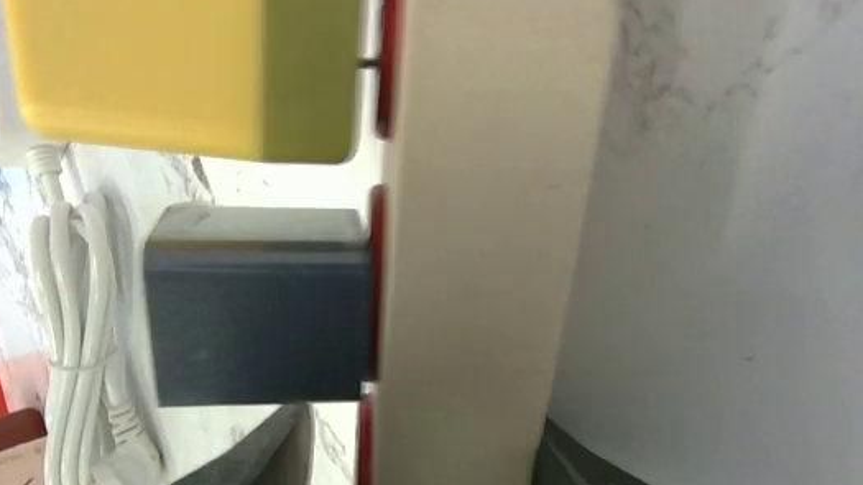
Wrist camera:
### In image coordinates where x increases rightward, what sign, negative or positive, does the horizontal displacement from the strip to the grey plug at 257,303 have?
negative

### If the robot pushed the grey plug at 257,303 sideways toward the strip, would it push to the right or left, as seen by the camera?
right

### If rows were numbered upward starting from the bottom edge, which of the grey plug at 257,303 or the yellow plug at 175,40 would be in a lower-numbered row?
the grey plug

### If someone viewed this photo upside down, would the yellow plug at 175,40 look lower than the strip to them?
yes

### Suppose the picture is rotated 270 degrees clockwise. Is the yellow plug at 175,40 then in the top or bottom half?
bottom

